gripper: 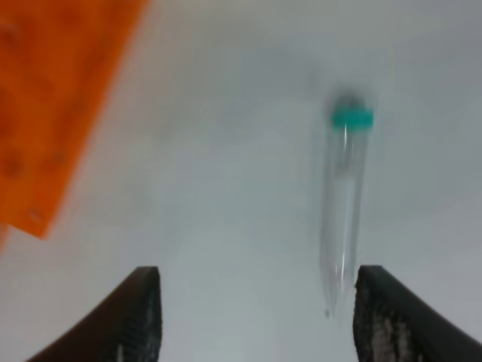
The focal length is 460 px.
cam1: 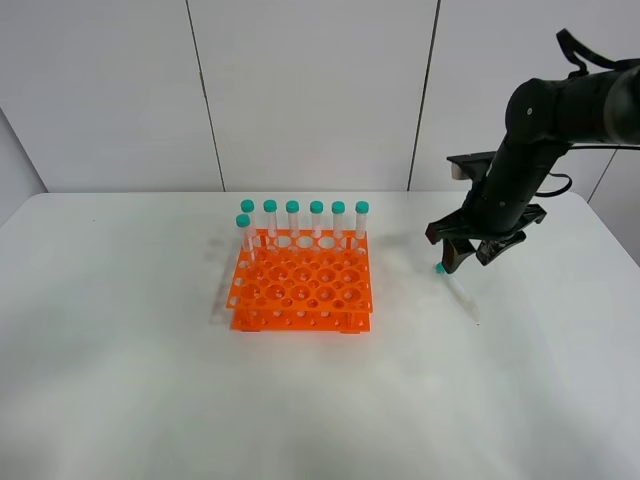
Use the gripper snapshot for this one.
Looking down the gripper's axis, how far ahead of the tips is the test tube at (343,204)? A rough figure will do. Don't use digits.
Thirteen centimetres
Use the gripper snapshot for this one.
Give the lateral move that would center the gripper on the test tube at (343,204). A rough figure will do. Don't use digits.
Right: six centimetres
